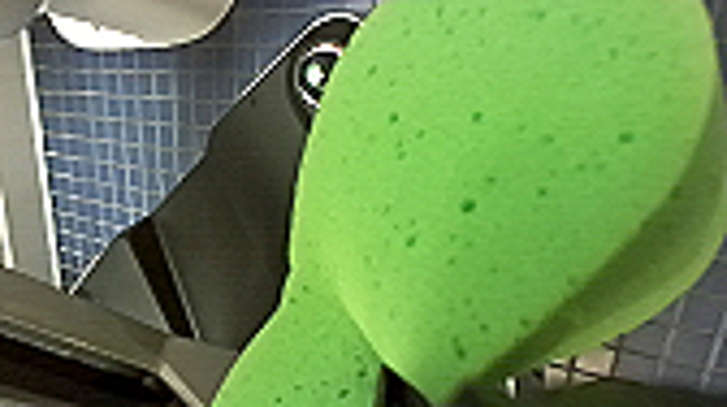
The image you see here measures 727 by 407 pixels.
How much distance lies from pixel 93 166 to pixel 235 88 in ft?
1.591

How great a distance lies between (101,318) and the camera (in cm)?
28.7

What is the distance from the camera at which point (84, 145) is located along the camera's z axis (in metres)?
0.904

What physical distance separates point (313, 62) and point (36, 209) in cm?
107.0

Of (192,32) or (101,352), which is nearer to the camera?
(101,352)

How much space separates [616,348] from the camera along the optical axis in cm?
54.9

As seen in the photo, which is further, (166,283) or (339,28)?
(166,283)

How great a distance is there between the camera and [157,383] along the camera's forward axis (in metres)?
0.304

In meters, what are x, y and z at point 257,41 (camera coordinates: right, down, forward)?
(-0.164, -0.285, 0.649)

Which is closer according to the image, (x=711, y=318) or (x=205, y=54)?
(x=711, y=318)

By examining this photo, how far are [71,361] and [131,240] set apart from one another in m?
0.251

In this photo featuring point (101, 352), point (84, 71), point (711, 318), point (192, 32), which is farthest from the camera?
point (84, 71)

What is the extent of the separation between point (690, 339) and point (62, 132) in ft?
4.282

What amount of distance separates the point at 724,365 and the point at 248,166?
2.205 ft

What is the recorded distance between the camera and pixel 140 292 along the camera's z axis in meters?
0.501

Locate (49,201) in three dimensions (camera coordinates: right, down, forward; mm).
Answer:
(-818, -15, 1013)

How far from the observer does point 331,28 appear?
326mm

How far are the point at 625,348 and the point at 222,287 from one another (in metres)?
0.572

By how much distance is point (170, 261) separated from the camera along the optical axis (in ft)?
1.706

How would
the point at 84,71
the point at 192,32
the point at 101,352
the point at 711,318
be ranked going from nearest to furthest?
the point at 101,352, the point at 711,318, the point at 192,32, the point at 84,71

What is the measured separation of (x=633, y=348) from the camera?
0.541 m

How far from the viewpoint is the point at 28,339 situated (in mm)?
272

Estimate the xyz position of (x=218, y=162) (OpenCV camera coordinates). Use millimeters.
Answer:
(-148, -49, 416)
